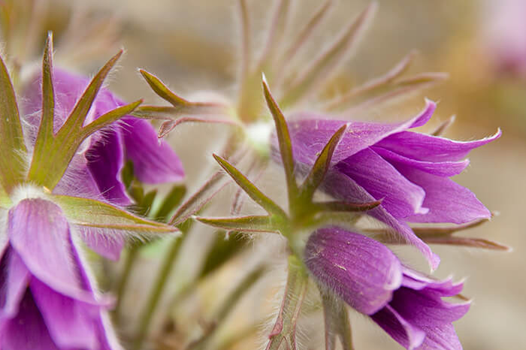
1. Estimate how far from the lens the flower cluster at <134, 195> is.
16.7 cm.
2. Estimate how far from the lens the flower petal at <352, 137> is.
15.4 cm.
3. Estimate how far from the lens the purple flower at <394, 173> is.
15.2 cm.
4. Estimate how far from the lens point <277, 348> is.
16.2 cm.
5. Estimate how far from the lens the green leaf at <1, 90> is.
15.0 cm.
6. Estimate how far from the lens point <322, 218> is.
16.2 cm.
